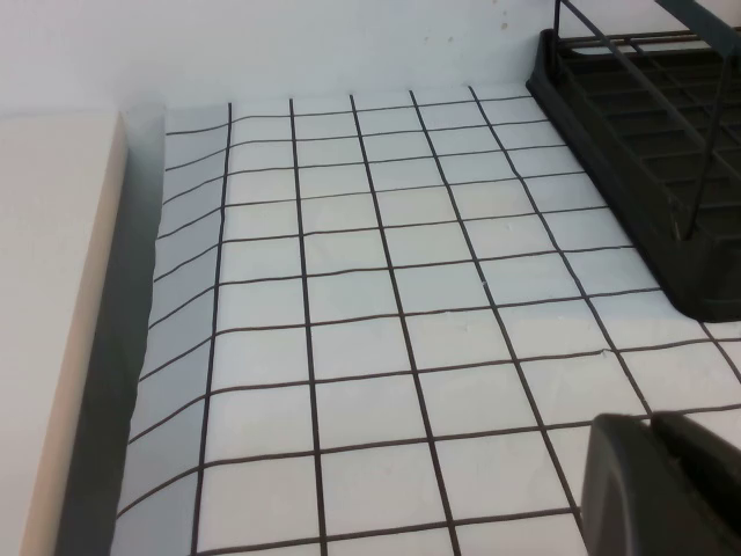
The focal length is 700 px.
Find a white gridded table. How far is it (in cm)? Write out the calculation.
Position in the image: (349, 301)
Endpoints: (151, 320), (691, 320)
Size in pixels = 691 - 151 = 540 px
Physical size ≈ 28.0 cm
Distance from the camera = focal length * physical size / size in pixels = 700 * 28.0 / 540 = 36.3 cm
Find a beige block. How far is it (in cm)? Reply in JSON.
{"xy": [46, 326], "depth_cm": 36.2}
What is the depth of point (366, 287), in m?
0.381
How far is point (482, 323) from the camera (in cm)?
36.0
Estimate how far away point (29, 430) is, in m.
0.311
